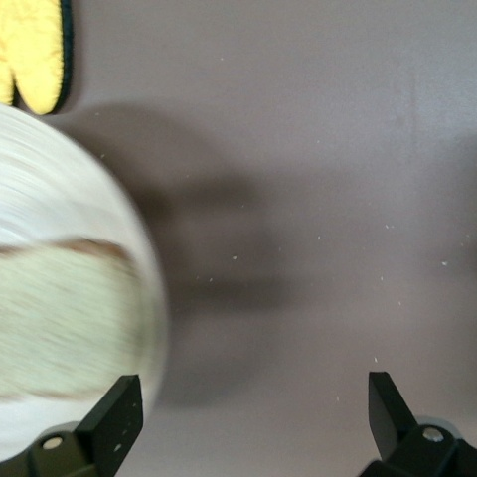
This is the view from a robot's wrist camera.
Would a 4 inches advance of the gripper leave its fingertips short of the spot where they're even with the plate located at (34, 189)?
Answer: yes
Looking at this image, would you say the bread located at (58, 307) sits more than 20 inches from the gripper's fingertips in a direct line?
Answer: no
what side of the plate located at (34, 189) is the gripper on, horizontally speaking, in this image?
Answer: right
which way does the plate located at (34, 189) move in the image to get to the bread located at (58, 307), up or down?
Answer: down
